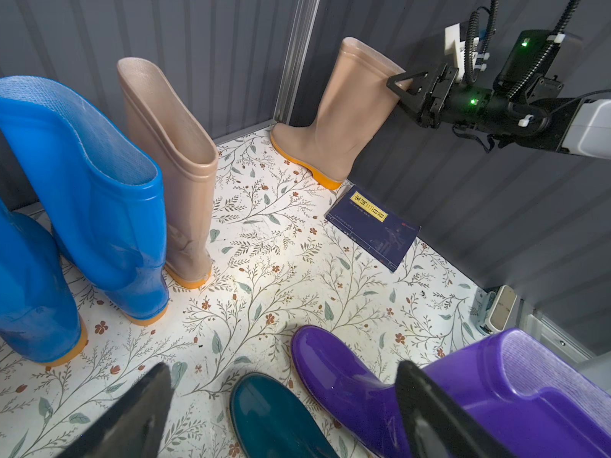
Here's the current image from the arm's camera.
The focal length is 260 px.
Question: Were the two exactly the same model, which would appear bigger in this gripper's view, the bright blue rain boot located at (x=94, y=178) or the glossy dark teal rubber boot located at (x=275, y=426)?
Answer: The bright blue rain boot.

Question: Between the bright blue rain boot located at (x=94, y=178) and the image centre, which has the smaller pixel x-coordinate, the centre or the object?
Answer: The object.

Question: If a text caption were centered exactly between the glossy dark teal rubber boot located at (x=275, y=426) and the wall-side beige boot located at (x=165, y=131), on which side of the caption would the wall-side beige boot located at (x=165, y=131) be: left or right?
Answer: Left.

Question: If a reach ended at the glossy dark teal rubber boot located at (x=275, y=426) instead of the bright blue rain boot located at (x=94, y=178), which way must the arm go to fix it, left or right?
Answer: Left.

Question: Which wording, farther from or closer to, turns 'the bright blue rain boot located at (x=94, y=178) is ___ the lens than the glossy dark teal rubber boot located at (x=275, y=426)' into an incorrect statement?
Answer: Farther from.

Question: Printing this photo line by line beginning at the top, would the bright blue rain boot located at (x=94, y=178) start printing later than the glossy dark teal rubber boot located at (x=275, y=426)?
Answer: No.

